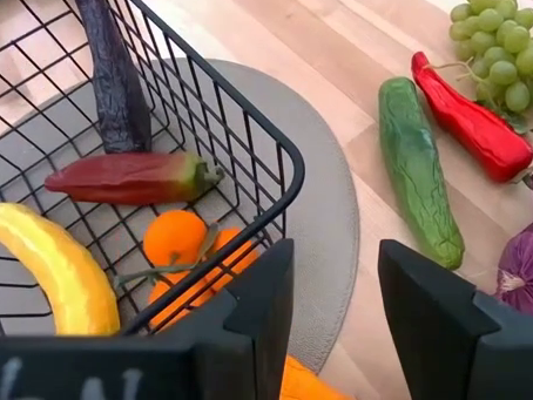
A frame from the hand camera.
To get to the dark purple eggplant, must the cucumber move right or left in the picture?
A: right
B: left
B
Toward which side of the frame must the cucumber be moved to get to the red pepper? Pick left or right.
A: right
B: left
B
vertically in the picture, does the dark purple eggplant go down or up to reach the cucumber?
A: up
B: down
B
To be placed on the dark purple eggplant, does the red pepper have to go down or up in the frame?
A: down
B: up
B
